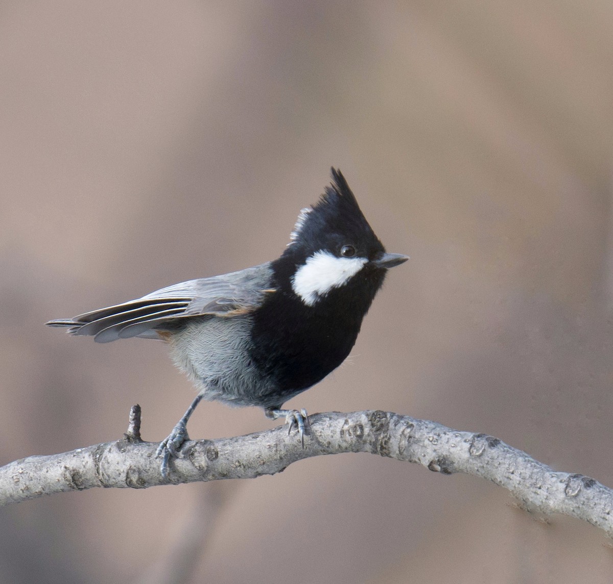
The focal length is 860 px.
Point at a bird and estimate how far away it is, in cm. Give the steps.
Position in the image: (261, 316)
Edges: (70, 333), (404, 255)
Size in the image = √((404 − 70)² + (333 − 255)²) = 343 px
Real size ≈ 9.3 cm
Distance = focal length × real size ÷ size in the image = 860 × 9.3 ÷ 343 = 23.3 cm
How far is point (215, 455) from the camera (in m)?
0.217
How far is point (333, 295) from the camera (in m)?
0.229
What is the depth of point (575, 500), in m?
0.168
